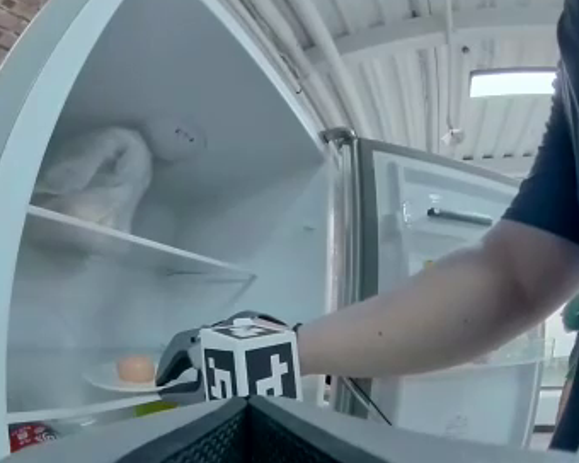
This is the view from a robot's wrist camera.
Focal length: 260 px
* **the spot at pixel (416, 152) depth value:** 50 centimetres
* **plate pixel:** (106, 383)
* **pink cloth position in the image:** Not in frame
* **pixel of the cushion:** Not in the image
